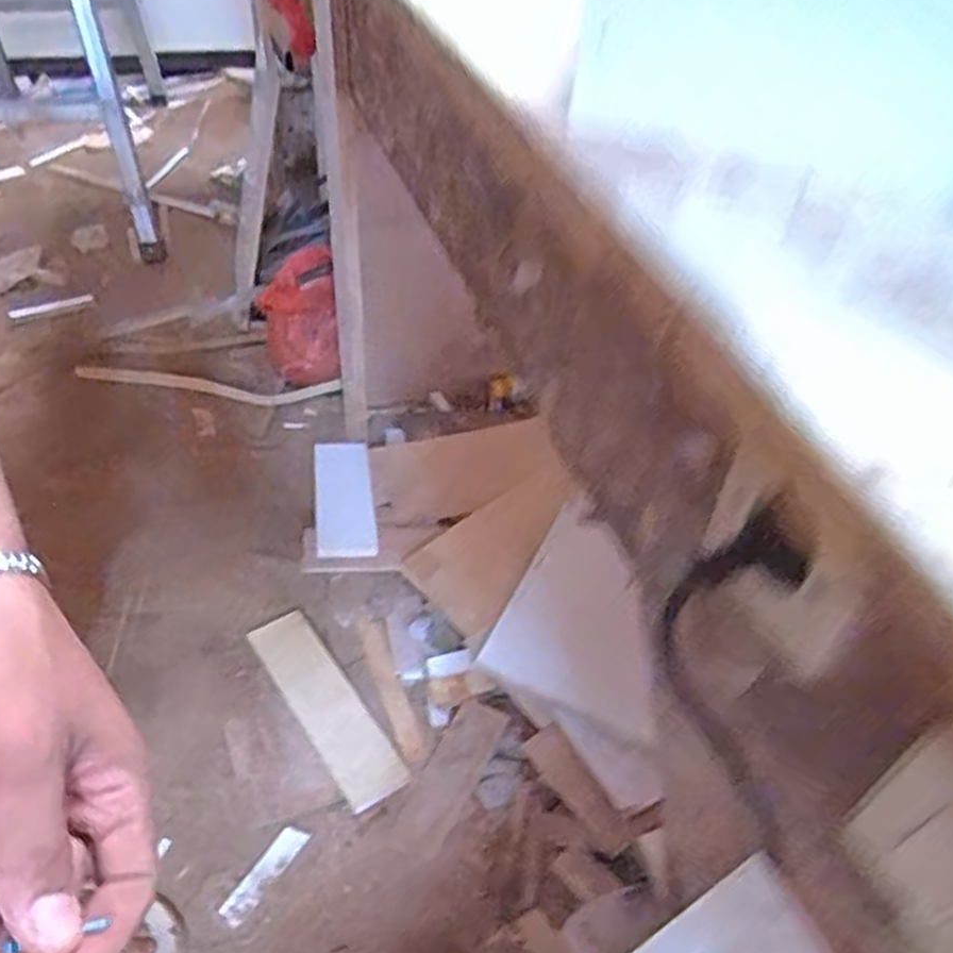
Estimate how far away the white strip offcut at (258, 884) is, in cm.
91.0
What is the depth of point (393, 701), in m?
1.018
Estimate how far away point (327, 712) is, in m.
1.020
